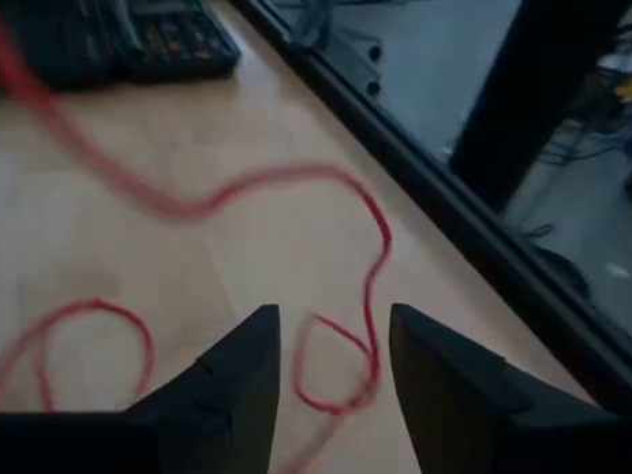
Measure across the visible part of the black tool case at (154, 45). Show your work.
True span ≈ 15.9 cm
Edges: (18, 45), (235, 45)
Apparent span = 235 - 18 = 217 px
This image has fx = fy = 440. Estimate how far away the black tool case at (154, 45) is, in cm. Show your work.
Depth = focal length · true span / apparent span = 440 · 15.9 / 217 = 32.2 cm
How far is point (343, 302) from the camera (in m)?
0.212
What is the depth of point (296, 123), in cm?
31.4
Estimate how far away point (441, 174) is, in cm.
26.2
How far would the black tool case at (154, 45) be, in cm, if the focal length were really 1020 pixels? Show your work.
Depth = focal length · true span / apparent span = 1020 · 15.9 / 217 = 74.7 cm
